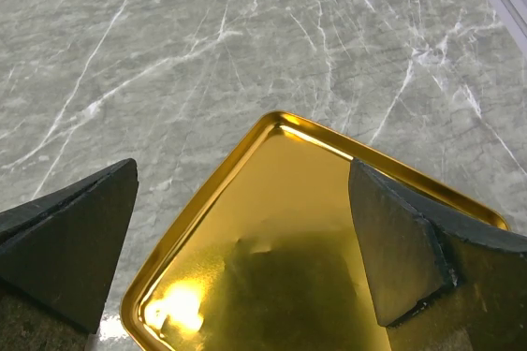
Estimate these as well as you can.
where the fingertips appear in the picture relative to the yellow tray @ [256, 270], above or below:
above
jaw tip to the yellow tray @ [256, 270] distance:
10.3 cm
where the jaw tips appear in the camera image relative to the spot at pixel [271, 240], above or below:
above
